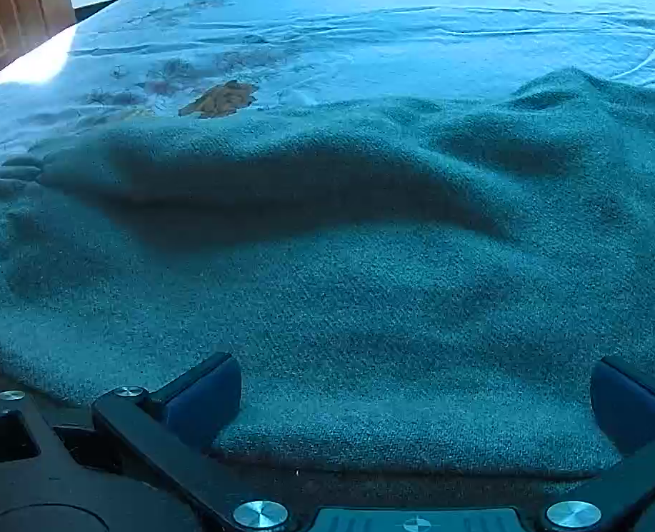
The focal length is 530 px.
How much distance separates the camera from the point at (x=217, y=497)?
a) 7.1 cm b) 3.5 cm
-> a)
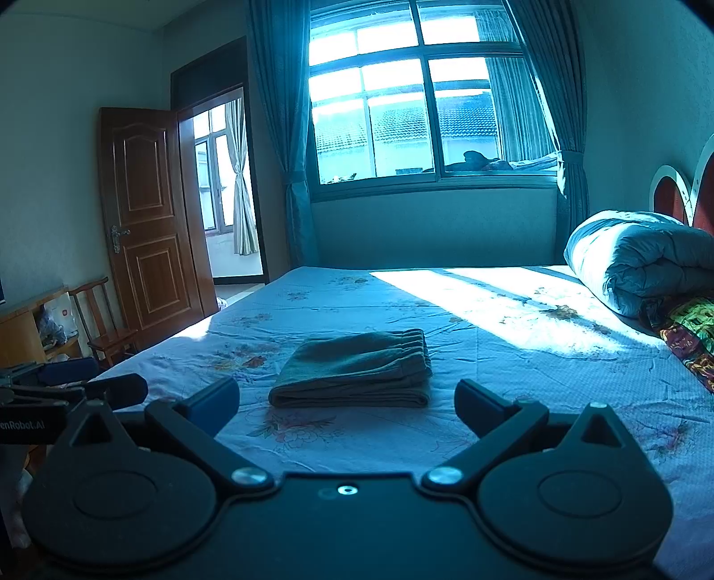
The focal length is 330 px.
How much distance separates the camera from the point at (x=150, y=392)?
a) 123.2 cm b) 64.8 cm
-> b)
